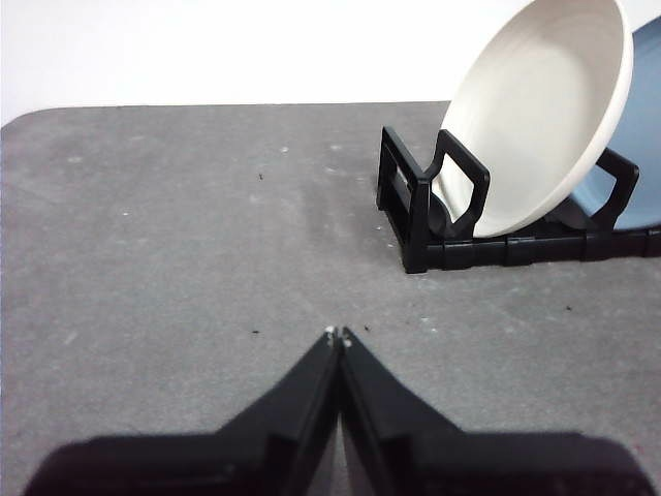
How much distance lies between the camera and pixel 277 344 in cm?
29.2

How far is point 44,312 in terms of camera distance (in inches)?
12.24

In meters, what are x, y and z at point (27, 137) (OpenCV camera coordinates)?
(-0.382, -0.136, 0.579)

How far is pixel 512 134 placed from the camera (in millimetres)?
397

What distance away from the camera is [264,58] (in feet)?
2.32

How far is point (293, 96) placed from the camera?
2.431 feet

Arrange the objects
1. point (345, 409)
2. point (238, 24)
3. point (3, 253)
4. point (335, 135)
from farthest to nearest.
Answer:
point (238, 24) > point (335, 135) > point (3, 253) > point (345, 409)

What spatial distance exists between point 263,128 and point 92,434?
1.542ft

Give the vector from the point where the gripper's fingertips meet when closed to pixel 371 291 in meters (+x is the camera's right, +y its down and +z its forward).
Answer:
(0.023, 0.002, 0.216)

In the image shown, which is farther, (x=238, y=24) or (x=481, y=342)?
(x=238, y=24)

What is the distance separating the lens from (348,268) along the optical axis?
363 millimetres

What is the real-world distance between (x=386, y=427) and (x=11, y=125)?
0.72 meters

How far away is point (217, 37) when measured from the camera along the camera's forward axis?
0.68 metres

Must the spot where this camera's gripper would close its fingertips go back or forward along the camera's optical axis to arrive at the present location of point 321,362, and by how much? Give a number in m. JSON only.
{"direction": "back", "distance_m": 0.017}

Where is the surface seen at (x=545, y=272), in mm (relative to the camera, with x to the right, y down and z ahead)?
(162, 18, 367)

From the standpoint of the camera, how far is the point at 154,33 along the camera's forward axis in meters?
0.67

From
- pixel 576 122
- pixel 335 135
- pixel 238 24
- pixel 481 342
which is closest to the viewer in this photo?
pixel 481 342

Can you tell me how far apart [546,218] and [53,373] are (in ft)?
1.27

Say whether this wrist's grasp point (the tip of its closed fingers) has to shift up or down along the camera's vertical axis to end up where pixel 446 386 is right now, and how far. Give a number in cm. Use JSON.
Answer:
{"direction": "down", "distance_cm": 4.9}

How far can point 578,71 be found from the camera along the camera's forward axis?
0.34 metres

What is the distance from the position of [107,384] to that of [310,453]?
8.72 inches

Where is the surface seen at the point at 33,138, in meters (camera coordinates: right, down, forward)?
(-0.373, -0.134, 0.576)

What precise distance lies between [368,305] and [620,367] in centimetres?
15.7

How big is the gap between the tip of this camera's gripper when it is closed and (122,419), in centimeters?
17.6

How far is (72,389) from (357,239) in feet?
0.76

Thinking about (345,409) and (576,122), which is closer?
(345,409)

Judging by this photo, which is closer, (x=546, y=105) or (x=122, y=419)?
(x=122, y=419)
